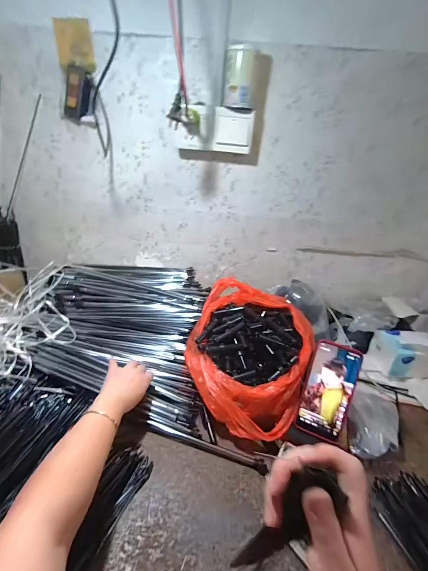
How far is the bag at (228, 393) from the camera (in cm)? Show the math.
Opposite edges: (283, 298), (230, 434)
Actual size across the view: about 30.3 cm
Size in the image = sqrt((283 - 230)^2 + (434 - 298)^2) = 146 px
Focal length: about 280 px
Depth = focal length * actual size / size in the image = 280 * 30.3 / 146 = 58.1 cm
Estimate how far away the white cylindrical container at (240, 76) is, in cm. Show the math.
Opposite edges: (241, 44), (236, 108)
Actual size across the view: about 13.0 cm
Size in the image = sqrt((241 - 236)^2 + (108 - 44)^2) = 64 px
Depth = focal length * actual size / size in the image = 280 * 13.0 / 64 = 56.9 cm
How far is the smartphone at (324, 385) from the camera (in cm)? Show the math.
Opposite edges: (343, 345), (316, 437)
Actual size across the view: about 16.8 cm
Size in the image = sqrt((343 - 316)^2 + (437 - 345)^2) = 96 px
Depth = focal length * actual size / size in the image = 280 * 16.8 / 96 = 49.0 cm
